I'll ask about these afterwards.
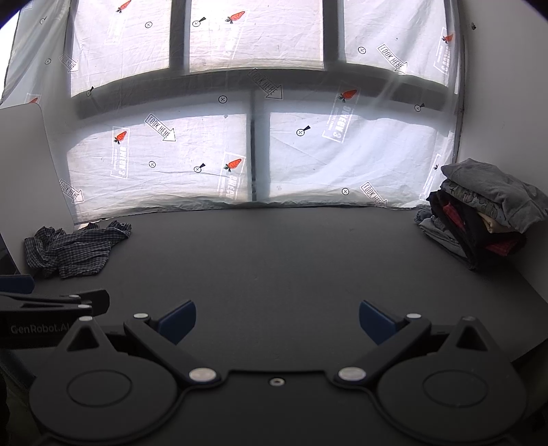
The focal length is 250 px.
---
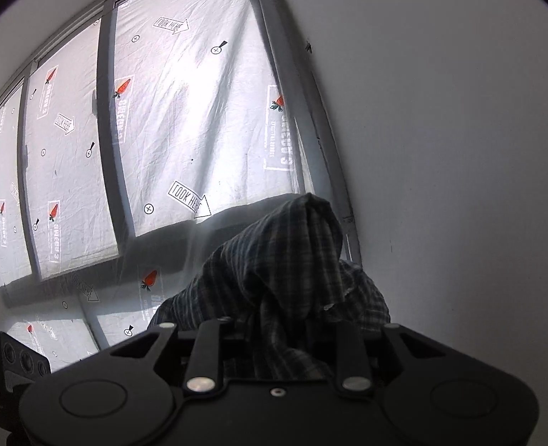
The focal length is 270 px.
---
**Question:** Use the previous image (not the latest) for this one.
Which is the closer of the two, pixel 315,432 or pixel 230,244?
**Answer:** Pixel 315,432

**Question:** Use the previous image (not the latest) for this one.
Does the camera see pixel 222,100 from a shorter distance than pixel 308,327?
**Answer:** No

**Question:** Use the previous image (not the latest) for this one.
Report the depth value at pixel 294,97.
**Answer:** About 28.5 in

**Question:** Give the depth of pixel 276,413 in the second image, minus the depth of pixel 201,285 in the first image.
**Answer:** -19.3 in

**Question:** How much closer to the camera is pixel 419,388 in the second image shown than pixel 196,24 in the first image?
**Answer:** 21.1 in

